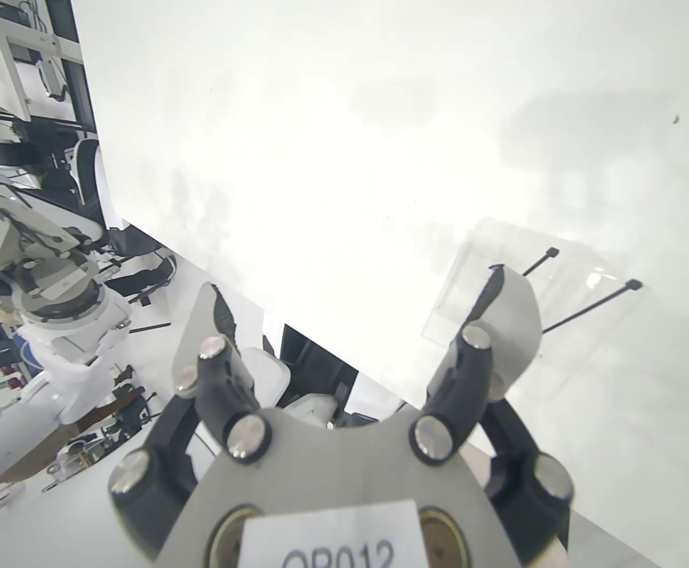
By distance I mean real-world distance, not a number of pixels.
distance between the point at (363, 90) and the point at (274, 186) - 14.0 cm
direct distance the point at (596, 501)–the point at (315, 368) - 76.3 cm
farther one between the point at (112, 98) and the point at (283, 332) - The point at (283, 332)
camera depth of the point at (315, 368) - 87.7 cm
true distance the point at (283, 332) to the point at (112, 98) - 71.7 cm
